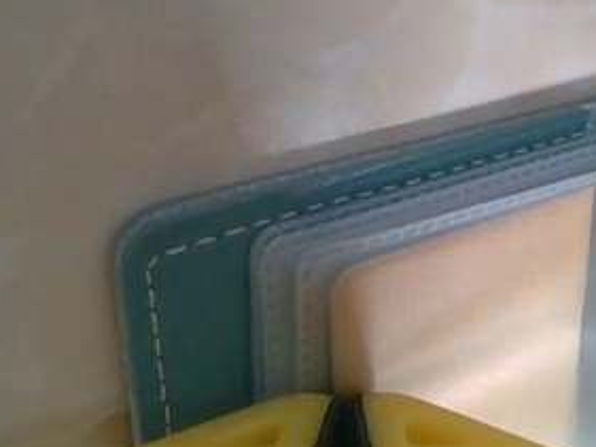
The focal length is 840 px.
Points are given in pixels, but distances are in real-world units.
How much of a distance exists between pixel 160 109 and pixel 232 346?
2.7cm

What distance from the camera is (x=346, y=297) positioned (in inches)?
3.43

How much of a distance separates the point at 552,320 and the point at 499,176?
2.2 cm

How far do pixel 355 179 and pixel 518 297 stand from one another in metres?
0.03

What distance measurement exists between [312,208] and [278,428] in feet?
0.07

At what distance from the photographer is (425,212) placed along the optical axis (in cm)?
8.9

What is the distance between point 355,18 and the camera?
0.263 feet

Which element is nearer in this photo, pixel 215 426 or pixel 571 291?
pixel 215 426

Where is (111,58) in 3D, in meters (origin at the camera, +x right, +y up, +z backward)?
(-0.016, 0.014, -0.071)

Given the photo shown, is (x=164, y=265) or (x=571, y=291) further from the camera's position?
(x=571, y=291)

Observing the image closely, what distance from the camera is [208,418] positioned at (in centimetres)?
9.2

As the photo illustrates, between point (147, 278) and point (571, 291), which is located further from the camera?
point (571, 291)

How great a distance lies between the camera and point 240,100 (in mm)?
79

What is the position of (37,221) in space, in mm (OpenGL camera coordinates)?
(-23, 0, -75)

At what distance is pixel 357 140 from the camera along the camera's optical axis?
8.8 centimetres

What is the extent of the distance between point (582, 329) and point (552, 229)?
1.8cm

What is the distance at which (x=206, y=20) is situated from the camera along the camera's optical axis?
0.07m

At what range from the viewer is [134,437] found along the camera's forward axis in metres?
0.09

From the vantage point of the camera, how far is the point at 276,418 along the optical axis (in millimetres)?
85

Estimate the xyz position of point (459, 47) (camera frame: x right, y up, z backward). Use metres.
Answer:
(0.017, 0.019, -0.088)
